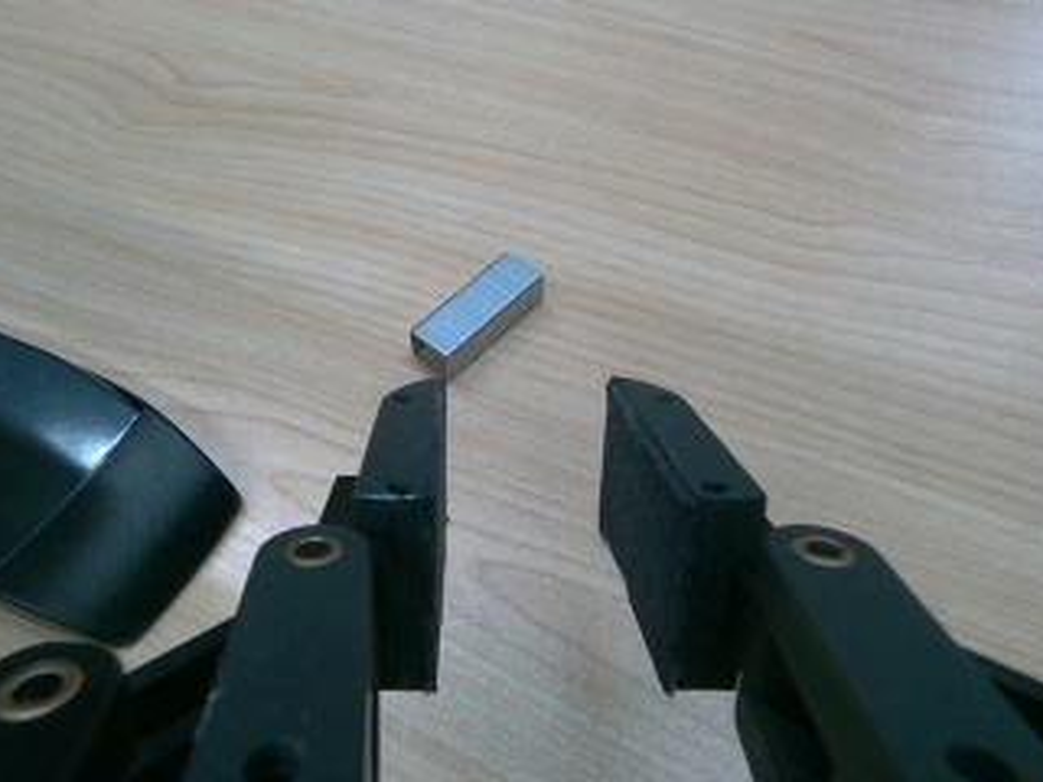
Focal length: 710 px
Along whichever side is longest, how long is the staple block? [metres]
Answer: Roughly 0.036 m at its longest.
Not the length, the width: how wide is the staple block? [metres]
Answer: I'd put it at 0.015 m.
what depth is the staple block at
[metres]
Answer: Maybe 0.169 m.
